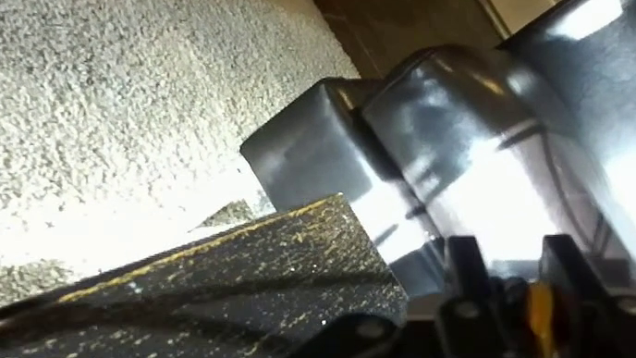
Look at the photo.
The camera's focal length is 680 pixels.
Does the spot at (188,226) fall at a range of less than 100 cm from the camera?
yes
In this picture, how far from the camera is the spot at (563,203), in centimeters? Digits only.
64.8
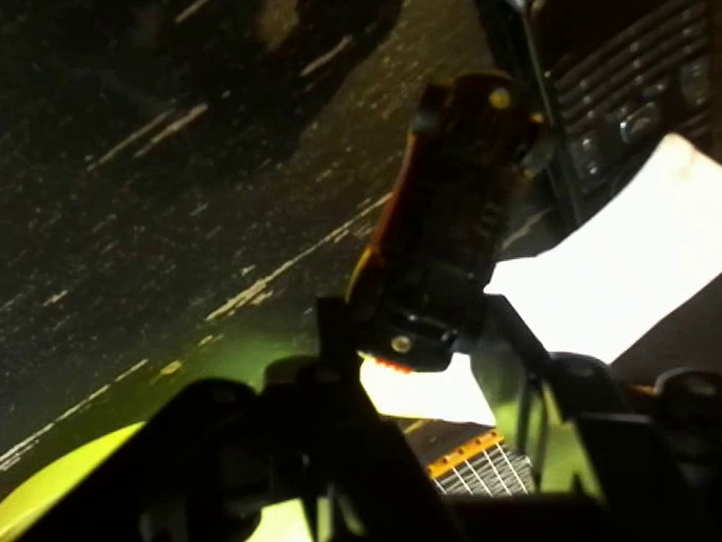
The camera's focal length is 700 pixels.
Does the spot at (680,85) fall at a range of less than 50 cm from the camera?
yes
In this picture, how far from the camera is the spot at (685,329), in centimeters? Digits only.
39.5
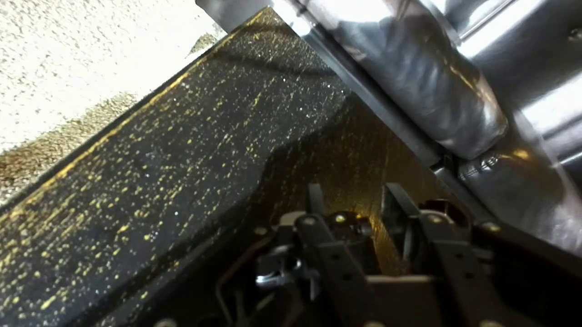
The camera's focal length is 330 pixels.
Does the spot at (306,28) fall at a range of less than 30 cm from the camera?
no
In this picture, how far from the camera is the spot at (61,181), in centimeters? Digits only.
12.1
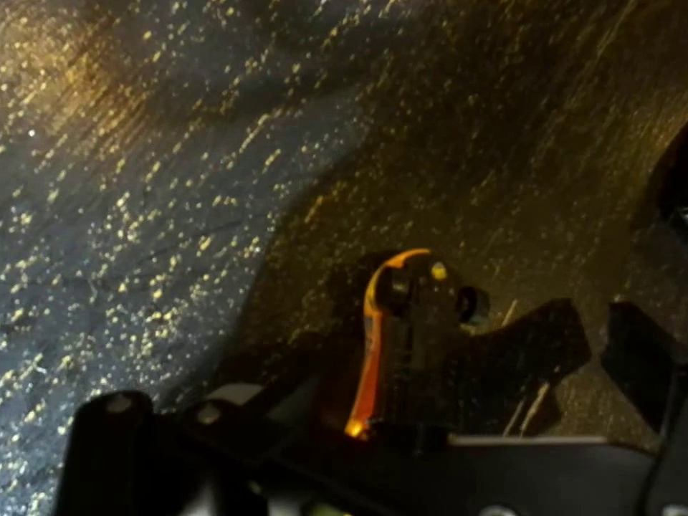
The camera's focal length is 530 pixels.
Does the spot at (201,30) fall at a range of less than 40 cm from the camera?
yes
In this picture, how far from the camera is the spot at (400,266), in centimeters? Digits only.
14.4
